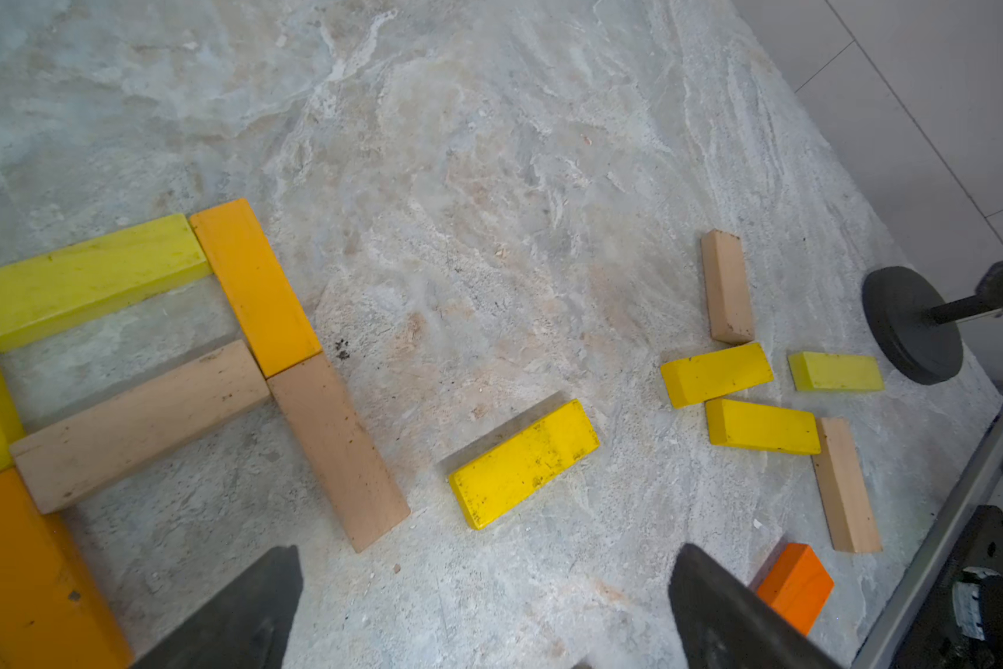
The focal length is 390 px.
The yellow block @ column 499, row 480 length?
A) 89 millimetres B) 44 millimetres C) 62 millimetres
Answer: A
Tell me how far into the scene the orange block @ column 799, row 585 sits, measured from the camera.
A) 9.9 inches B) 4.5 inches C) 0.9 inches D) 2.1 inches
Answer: A
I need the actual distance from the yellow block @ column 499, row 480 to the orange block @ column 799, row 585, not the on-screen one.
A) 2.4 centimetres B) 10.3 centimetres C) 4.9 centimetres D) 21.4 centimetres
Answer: D
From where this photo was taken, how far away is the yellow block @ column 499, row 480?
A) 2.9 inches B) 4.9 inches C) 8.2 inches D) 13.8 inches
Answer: C
